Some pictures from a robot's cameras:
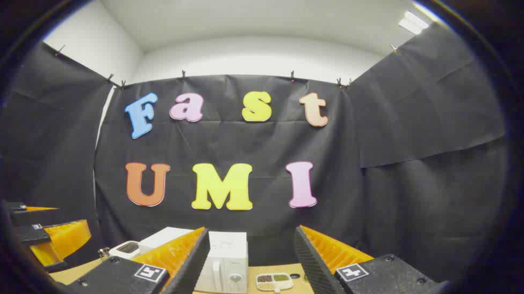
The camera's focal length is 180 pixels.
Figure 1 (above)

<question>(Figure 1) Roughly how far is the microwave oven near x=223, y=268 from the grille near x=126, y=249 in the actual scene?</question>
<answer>0.439m</answer>
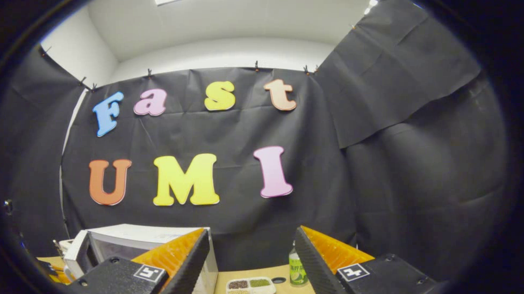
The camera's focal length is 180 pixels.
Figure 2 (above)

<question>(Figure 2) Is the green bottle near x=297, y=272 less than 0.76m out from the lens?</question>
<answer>yes</answer>
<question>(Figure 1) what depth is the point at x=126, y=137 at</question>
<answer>0.848m</answer>
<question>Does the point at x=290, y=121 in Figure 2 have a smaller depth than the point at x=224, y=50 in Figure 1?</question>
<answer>yes</answer>
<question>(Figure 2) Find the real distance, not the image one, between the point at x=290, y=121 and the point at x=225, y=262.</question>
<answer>0.940m</answer>
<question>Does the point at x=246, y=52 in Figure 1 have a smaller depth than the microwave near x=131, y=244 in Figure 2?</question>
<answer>no</answer>
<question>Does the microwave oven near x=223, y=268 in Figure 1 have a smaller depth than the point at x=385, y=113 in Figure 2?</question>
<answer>yes</answer>
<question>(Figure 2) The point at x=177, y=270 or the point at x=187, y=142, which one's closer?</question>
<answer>the point at x=177, y=270</answer>
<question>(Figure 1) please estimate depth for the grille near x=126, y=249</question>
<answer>0.425m</answer>
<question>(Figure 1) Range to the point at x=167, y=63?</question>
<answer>1.658m</answer>
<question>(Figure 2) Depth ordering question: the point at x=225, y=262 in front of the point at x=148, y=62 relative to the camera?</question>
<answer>yes</answer>
